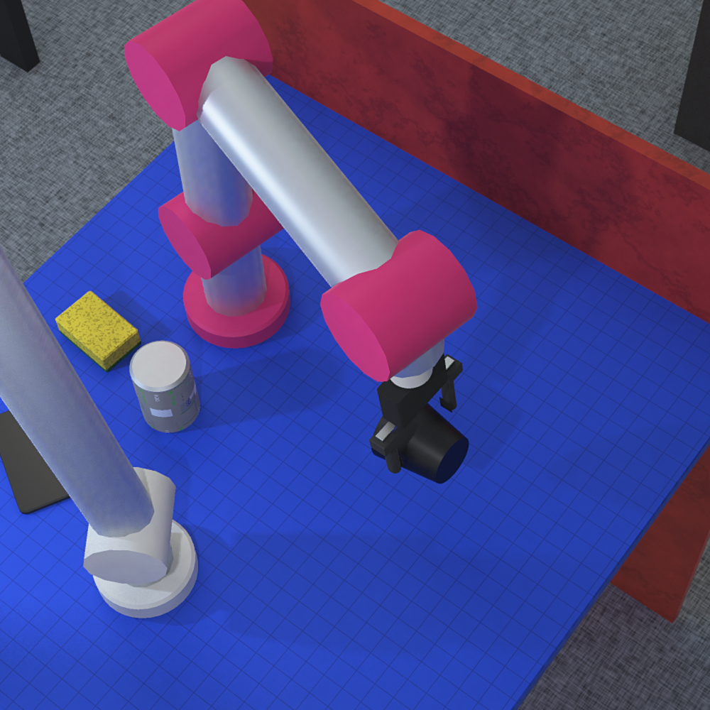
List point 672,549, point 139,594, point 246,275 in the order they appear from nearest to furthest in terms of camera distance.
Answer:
point 139,594
point 246,275
point 672,549

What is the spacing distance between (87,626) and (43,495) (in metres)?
0.184

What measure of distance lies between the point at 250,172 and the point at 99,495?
0.368m

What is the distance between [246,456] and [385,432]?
304 millimetres

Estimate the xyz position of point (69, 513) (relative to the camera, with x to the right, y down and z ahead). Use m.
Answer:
(-0.353, 0.196, 1.803)

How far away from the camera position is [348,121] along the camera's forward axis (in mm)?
2123

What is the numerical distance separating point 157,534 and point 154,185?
63.8cm

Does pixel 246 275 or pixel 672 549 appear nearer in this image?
pixel 246 275

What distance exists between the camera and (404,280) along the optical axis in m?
1.417

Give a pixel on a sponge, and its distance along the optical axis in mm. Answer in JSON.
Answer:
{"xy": [98, 331], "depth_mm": 1905}

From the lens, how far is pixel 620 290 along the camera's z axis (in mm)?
1949

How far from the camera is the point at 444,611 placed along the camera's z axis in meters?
1.717

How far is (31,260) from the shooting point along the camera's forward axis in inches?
123.22

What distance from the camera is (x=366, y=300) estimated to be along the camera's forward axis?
1406mm

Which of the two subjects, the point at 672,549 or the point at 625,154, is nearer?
the point at 625,154

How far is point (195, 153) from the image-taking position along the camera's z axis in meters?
1.622

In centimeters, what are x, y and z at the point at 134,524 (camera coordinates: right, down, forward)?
(-23.9, 18.4, 158.5)

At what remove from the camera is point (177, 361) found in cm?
178.4
